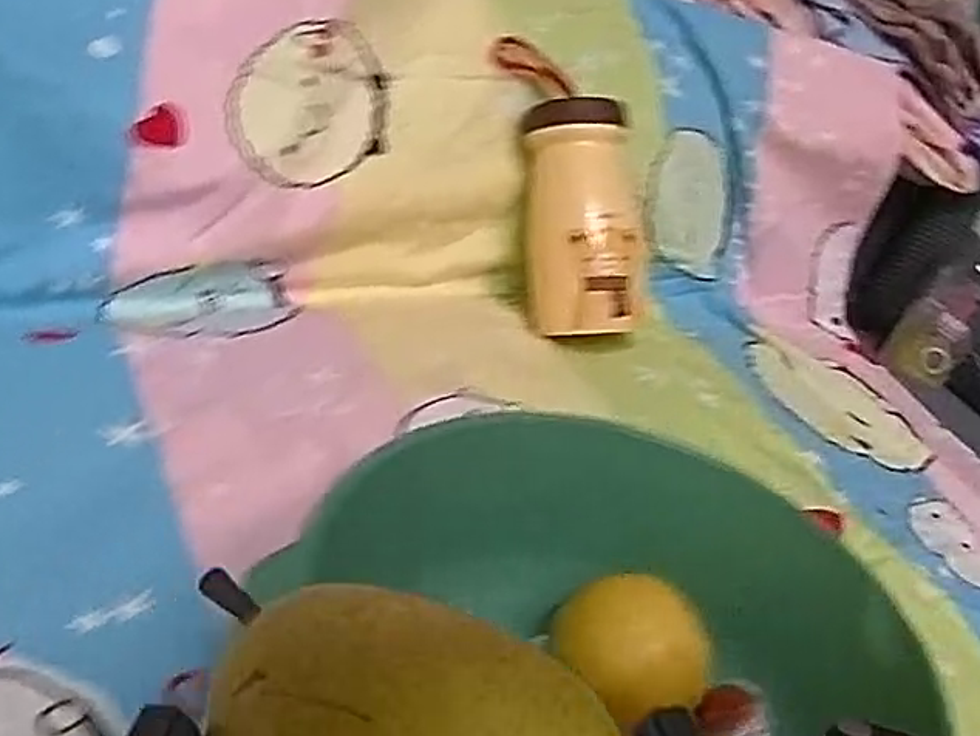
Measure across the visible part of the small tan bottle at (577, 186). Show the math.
Real size ≈ 7.0 cm
Opposite edges: (520, 193), (638, 179)
Size in the image = √((638 − 520)² + (193 − 179)²) = 119 px
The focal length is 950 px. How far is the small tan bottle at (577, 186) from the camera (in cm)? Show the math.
Depth = focal length × real size ÷ size in the image = 950 × 7.0 ÷ 119 = 55.9 cm
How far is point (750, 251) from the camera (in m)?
0.69
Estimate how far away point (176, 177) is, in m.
0.45
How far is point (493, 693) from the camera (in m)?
0.10
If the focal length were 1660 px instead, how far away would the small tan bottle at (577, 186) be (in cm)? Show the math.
Depth = focal length × real size ÷ size in the image = 1660 × 7.0 ÷ 119 = 97.6 cm
